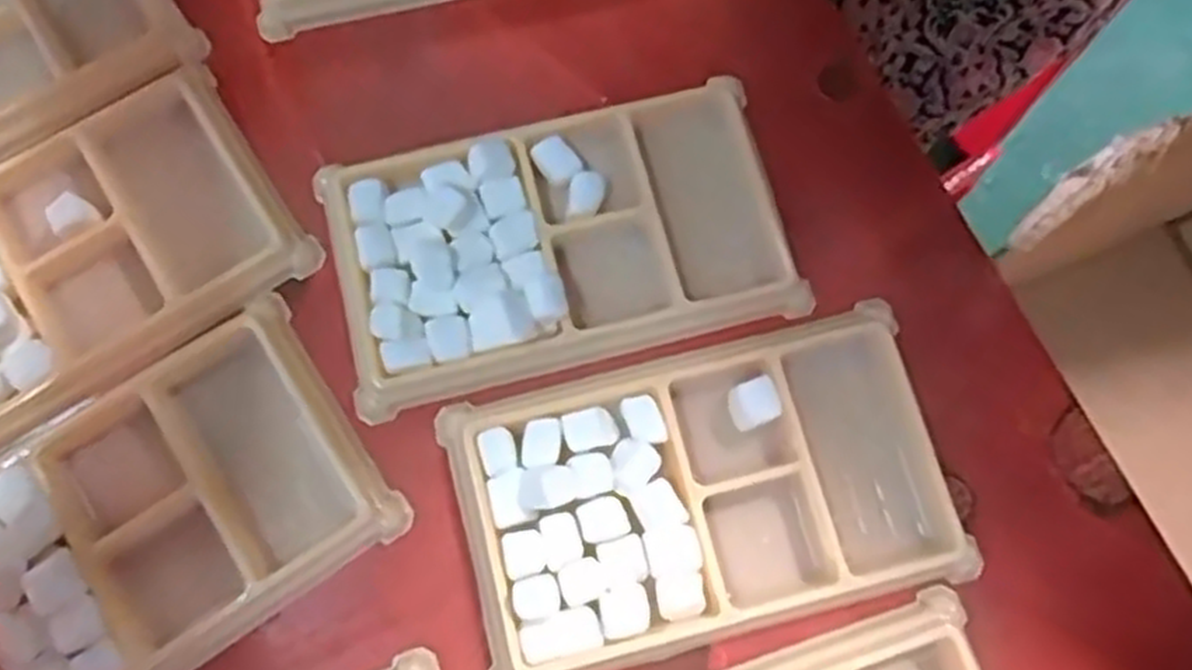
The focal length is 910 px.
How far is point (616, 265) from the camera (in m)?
0.262
